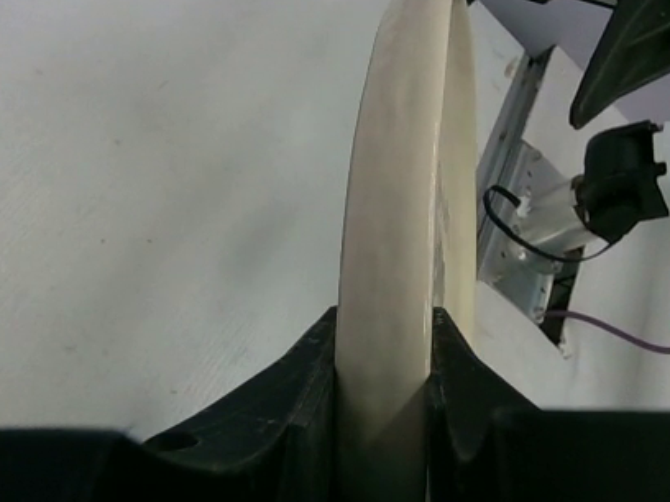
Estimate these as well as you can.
Measured in 3D, the distance from the spot at pixel (176, 243) to the spot at pixel (398, 76) is 35.6 cm.
The distance from the spot at pixel (304, 156) to the spot at pixel (567, 261) is 29.3 cm.
The camera is separated from the spot at pixel (454, 399) by 8.8 cm.
